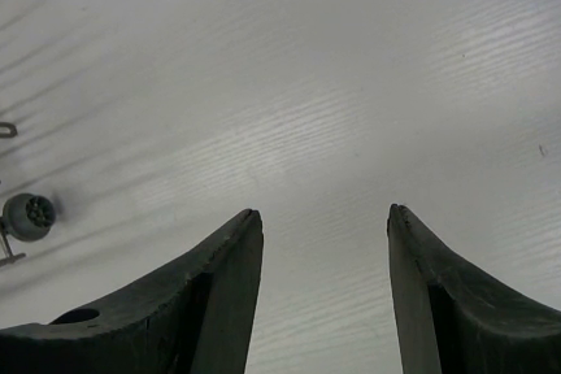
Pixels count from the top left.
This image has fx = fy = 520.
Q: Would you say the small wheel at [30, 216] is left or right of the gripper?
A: Left.
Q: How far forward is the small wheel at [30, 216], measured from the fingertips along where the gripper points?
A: About 4.5 inches.
